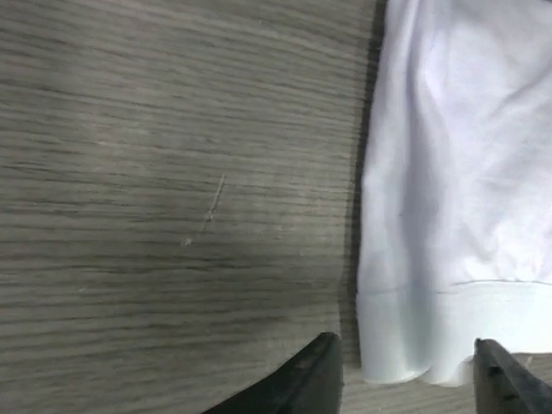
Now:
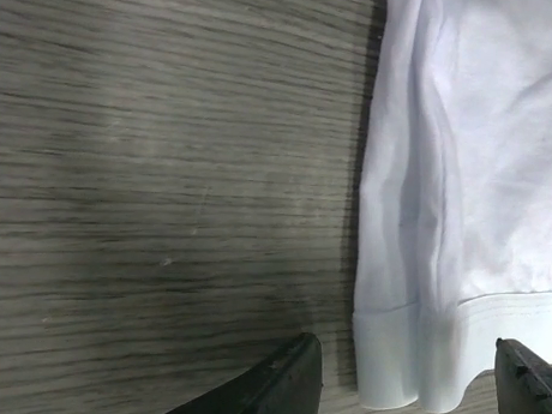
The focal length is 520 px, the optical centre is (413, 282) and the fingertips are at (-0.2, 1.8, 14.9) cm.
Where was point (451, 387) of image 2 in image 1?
[449, 361]
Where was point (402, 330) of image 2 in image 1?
[403, 310]
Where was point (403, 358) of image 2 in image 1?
[404, 335]
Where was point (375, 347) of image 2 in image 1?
[377, 326]
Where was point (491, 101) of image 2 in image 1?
[478, 106]
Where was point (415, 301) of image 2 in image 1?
[415, 284]
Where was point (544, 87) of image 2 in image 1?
[525, 94]
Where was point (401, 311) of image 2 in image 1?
[402, 293]
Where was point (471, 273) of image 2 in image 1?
[462, 260]
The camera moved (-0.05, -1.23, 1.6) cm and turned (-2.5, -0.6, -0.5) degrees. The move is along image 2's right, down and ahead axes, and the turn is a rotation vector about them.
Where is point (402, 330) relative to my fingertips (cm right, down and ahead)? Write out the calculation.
Match in image 1: (403, 310)
Lens distortion: small
Corrected for the turn = (403, 310) rotated by (2.5, 0.6, 0.5) degrees = (408, 287)
Parallax in y = 287 − 330 = -43 px
Pixels from centre = 287 − 282 = 5 px
Depth = (focal length × move down − pixels from centre × move ahead) ÷ parallax = (520 × (-1.23) − 5 × 1.6) ÷ (-43) = (-639.6 − 8) ÷ (-43) = -647.6 ÷ (-43) = 15.1 cm
Right of the camera = (x − centre x) × depth ÷ focal length = (402 − 413) × 15.1 ÷ 520 = -0.3 cm
Down from the camera = (y − centre y) × depth ÷ focal length = (330 − 282) × 15.1 ÷ 520 = 1.4 cm
Offset = (right, down, depth) − fingertips = (-0.3, 1.4, 15.1) − (-0.2, 1.8, 14.9) = (-0.1, -0.4, 0.2) cm
Would the fingertips close on that exact spot? yes
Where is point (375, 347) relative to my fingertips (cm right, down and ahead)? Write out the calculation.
Match in image 1: (377, 326)
Lens distortion: small
Corrected for the turn = (377, 326) rotated by (2.5, 0.6, 0.5) degrees = (382, 303)
Parallax in y = 303 − 347 = -44 px
Pixels from centre = 303 − 282 = 21 px
Depth = (focal length × move down − pixels from centre × move ahead) ÷ parallax = (520 × (-1.23) − 21 × 1.6) ÷ (-44) = (-639.6 − 33.6) ÷ (-44) = -673.2 ÷ (-44) = 15.3 cm
Right of the camera = (x − centre x) × depth ÷ focal length = (375 − 413) × 15.3 ÷ 520 = -1.1 cm
Down from the camera = (y − centre y) × depth ÷ focal length = (347 − 282) × 15.3 ÷ 520 = 1.9 cm
Offset = (right, down, depth) − fingertips = (-1.1, 1.9, 15.3) − (-0.2, 1.8, 14.9) = (-0.9, 0.1, 0.4) cm
Would the fingertips close on that exact spot? yes
